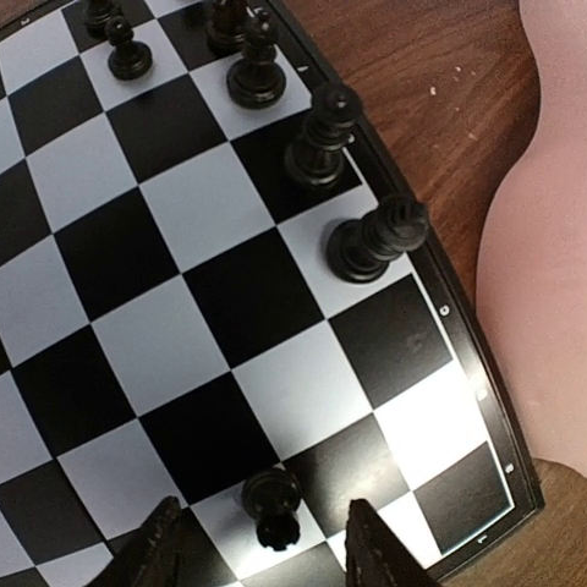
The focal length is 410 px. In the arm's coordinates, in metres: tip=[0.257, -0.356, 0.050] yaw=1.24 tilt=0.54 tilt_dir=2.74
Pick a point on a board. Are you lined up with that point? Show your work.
Board: pixel (141, 330)
Going straight down, the gripper lands at: (266, 518)
Error right in the picture: about -0.036 m
Error up in the picture: about 0.048 m
Picture right, in the arm's axes = (cos(yaw), sin(yaw)) = (cos(1.24), sin(1.24)) = (0.325, 0.946)
Picture up, in the arm's axes = (-sin(yaw), cos(yaw)) = (-0.946, 0.325)
Move = error right * picture right + error up * picture up = -0.036 * (0.325, 0.946) + 0.048 * (-0.946, 0.325) = (-0.057, -0.018) m
Target = tip + move = (0.257, -0.356) + (-0.057, -0.018) = (0.200, -0.374) m
Distance to move = sqrt((-0.057)^2 + (-0.018)^2) = 0.060 m
Lined up (within 0.02 m)? 0.060 >= 0.02, so no
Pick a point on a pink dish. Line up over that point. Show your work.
Pink dish: pixel (581, 269)
Going straight down, the gripper lands at: (266, 518)
Error right in the picture: about 0.092 m
Error up in the picture: about 0.063 m
Picture right, in the arm's axes = (cos(yaw), sin(yaw)) = (cos(1.24), sin(1.24)) = (0.325, 0.946)
Picture up, in the arm's axes = (-sin(yaw), cos(yaw)) = (-0.946, 0.325)
Move = error right * picture right + error up * picture up = 0.092 * (0.325, 0.946) + 0.063 * (-0.946, 0.325) = (-0.030, 0.108) m
Target = tip + move = (0.257, -0.356) + (-0.030, 0.108) = (0.227, -0.248) m
Distance to move = sqrt((-0.030)^2 + 0.108^2) = 0.112 m
Lined up to begin with (within 0.02 m)? 0.112 >= 0.02, so no
